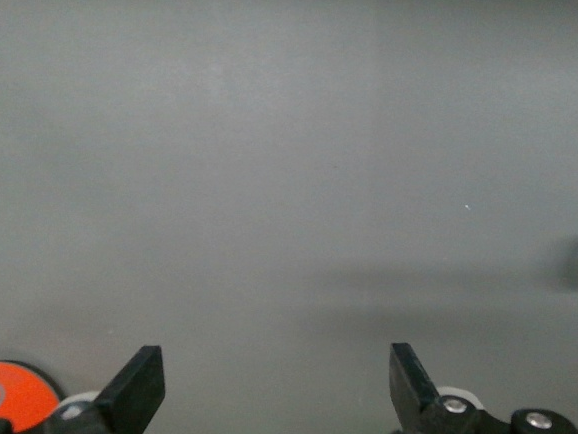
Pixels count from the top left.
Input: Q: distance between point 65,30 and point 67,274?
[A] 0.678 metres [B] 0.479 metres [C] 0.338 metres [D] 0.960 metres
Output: C
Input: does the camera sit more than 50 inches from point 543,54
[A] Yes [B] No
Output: B
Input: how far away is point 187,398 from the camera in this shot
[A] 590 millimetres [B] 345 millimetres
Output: A
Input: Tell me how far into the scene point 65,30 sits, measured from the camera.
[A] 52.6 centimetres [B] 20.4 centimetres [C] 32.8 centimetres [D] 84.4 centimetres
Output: A
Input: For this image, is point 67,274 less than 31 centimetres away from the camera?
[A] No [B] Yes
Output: A
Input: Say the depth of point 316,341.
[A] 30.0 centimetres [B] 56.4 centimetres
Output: B
